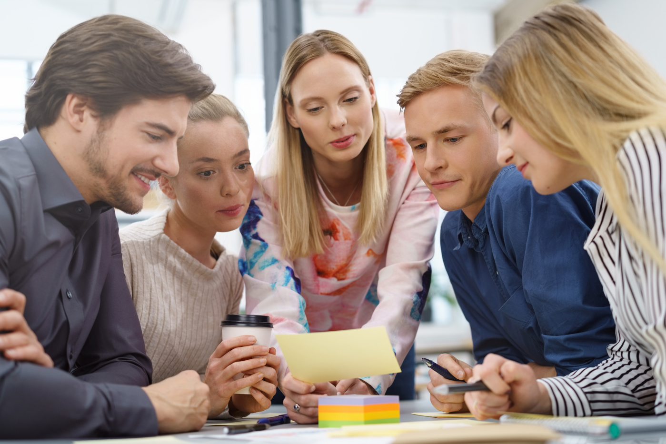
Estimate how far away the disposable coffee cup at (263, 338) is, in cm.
155.5
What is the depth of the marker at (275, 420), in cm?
142.1
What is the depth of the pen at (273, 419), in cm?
142.1
